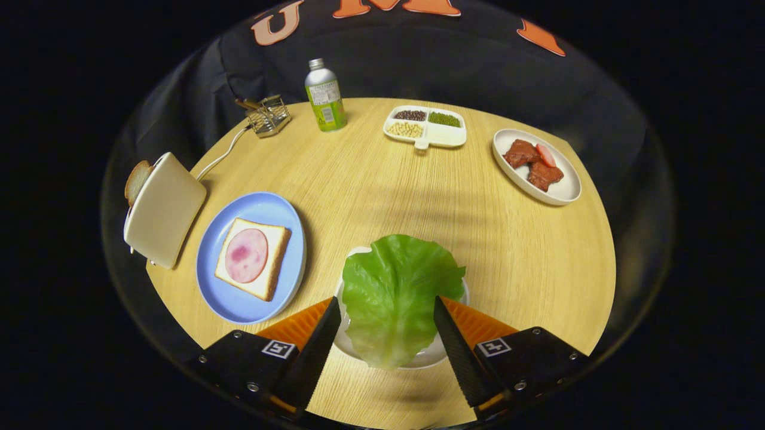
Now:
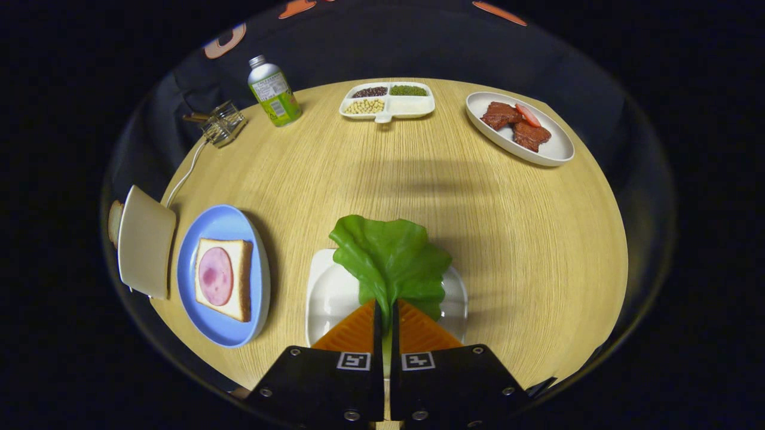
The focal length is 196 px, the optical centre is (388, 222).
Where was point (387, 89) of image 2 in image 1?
[426, 115]
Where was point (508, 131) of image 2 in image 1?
[525, 170]
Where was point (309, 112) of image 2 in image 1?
[353, 123]
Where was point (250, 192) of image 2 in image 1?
[292, 186]
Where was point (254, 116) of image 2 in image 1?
[299, 114]
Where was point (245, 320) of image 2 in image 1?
[268, 299]
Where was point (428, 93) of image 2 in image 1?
[461, 125]
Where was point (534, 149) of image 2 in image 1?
[544, 189]
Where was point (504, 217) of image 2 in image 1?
[506, 242]
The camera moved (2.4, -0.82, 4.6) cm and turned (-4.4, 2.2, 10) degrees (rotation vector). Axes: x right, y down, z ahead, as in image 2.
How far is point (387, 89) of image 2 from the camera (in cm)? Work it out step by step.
Match in image 1: (426, 115)
Lens distortion: too large to triangulate
Depth by eye: about 30.1 cm
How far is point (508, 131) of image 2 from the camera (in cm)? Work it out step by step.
Match in image 1: (525, 170)
Lens distortion: too large to triangulate
Depth by eye: about 23.2 cm
